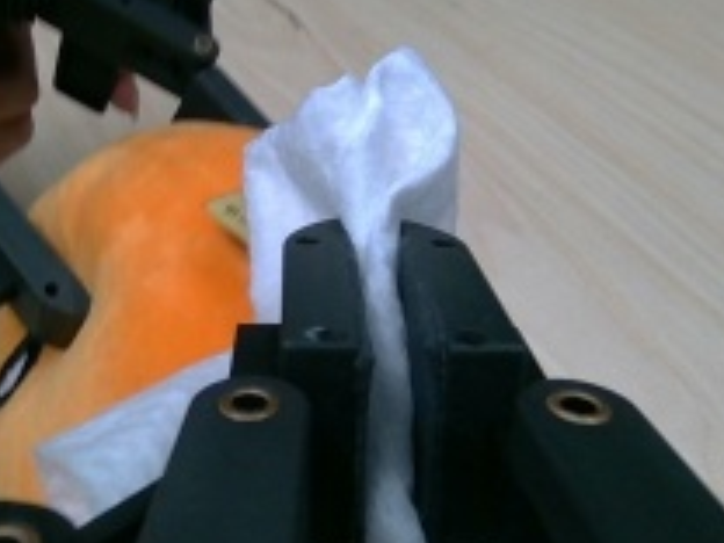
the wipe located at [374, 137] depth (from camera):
127 mm
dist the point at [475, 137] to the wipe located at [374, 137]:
209 mm
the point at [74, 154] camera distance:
316 mm
